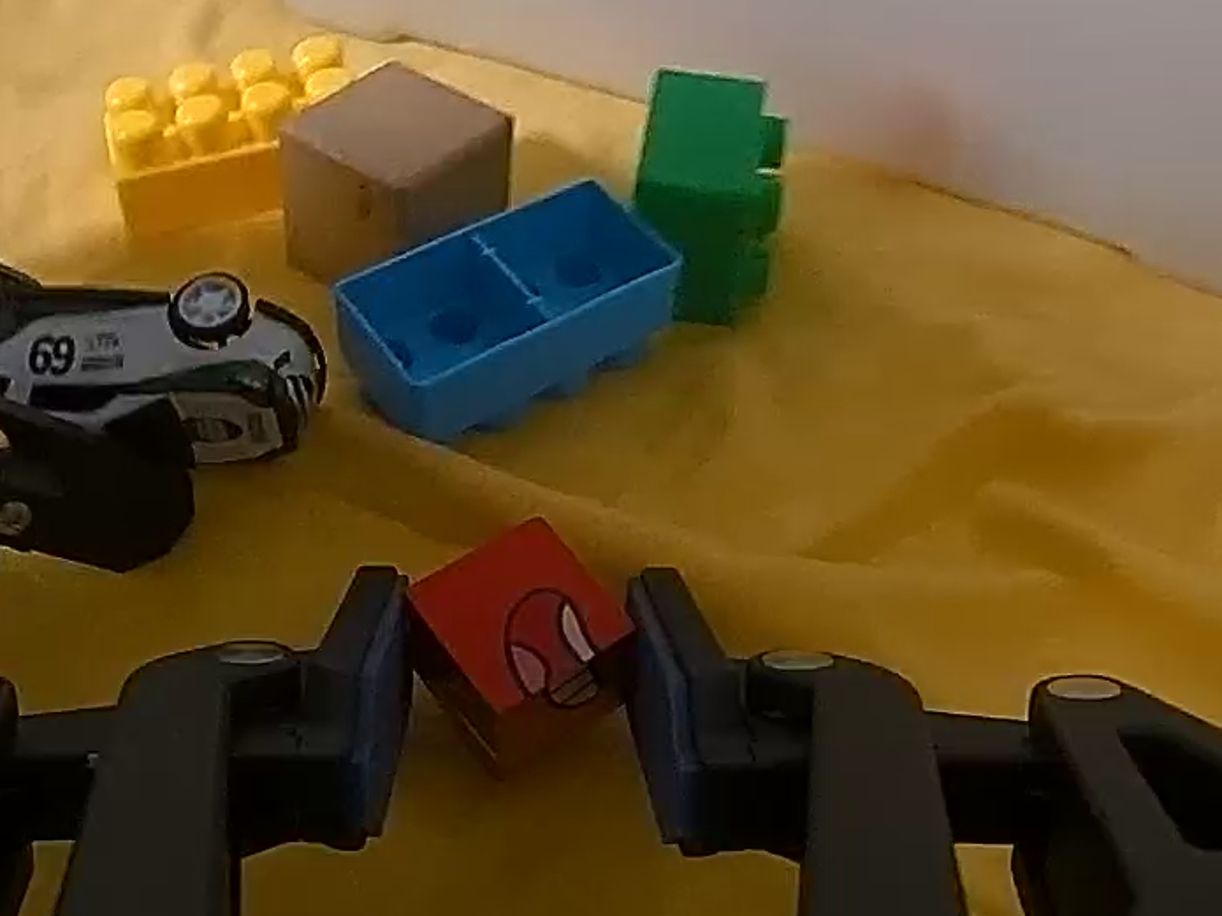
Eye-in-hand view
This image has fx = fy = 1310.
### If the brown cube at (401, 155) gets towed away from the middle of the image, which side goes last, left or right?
Right

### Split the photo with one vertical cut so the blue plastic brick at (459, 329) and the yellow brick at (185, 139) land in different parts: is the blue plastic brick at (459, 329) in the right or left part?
Right

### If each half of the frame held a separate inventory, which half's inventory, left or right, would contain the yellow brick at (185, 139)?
Left

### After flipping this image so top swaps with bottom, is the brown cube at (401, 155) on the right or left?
Left

